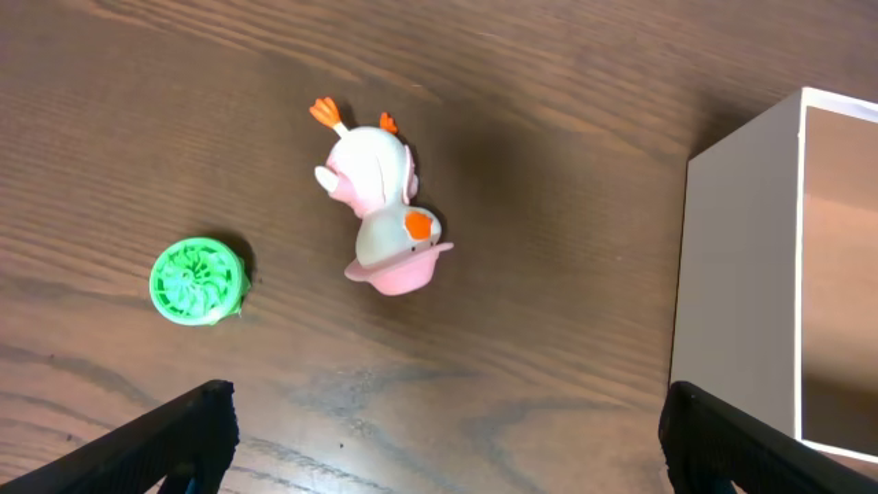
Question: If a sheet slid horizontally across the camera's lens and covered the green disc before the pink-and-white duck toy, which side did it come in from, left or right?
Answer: left

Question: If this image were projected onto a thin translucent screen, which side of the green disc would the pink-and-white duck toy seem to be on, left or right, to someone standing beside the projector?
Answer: right

